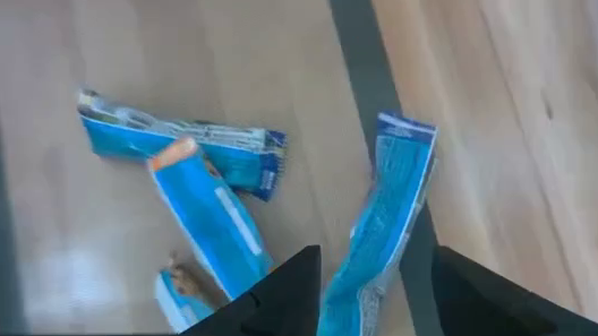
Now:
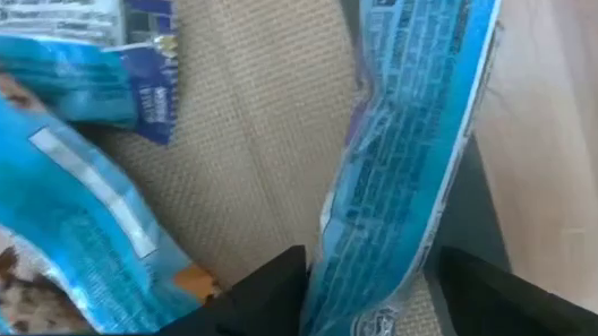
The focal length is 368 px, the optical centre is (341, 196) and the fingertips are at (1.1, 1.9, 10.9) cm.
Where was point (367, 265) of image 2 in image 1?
[370, 257]
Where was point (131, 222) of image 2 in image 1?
[250, 237]
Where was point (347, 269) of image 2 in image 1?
[360, 258]
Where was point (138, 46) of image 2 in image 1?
[269, 152]
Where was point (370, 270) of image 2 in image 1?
[371, 260]
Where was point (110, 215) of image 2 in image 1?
[239, 232]
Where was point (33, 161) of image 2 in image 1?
[212, 201]
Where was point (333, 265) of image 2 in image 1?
[353, 254]
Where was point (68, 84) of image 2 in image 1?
[232, 167]
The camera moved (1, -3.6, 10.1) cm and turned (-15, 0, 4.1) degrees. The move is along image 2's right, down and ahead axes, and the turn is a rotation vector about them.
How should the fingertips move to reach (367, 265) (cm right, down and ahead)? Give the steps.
In image 1: (370, 257)
Lens distortion: small
Corrected for the turn = (370, 257) rotated by (15, 0, -4.1) degrees = (371, 158)
Disparity in y = 158 - 265 = -107 px
Pixels from centre = 158 - 196 = -38 px
Depth = (focal length · move down - pixels from centre · move ahead) / disparity = (368 · (-3.6) - (-38) · 10.1) / (-107) = (-1324.8 - (-383.8)) / (-107) = -941 / (-107) = 8.8 cm
Right of the camera = (x - centre x) · depth / focal length = (367 - 341) · 8.8 / 368 = 0.6 cm
Down from the camera = (y - centre y) · depth / focal length = (265 - 196) · 8.8 / 368 = 1.7 cm
From the fingertips = (right, down, depth) - fingertips = (0.6, 1.7, 8.8) - (1.1, 1.9, 10.9) = (-0.5, -0.2, -2.1) cm
Between the fingers? yes
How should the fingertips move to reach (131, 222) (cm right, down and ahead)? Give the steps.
In image 1: (250, 237)
Lens distortion: small
Corrected for the turn = (250, 237) rotated by (15, 0, -4.1) degrees = (249, 147)
Disparity in x = 249 - 131 = 118 px
Pixels from centre = 249 - 341 = -92 px
Depth = (focal length · move right - pixels from centre · move ahead) / disparity = (368 · 1 - (-92) · 10.1) / 118 = (368 - (-929.2)) / 118 = 1297.2 / 118 = 11.0 cm
Right of the camera = (x - centre x) · depth / focal length = (131 - 341) · 11.0 / 368 = -6.3 cm
Down from the camera = (y - centre y) · depth / focal length = (222 - 196) · 11.0 / 368 = 0.8 cm
From the fingertips = (right, down, depth) - fingertips = (-6.3, 0.8, 11.0) - (1.1, 1.9, 10.9) = (-7.4, -1.1, 0.1) cm
Between the fingers? no
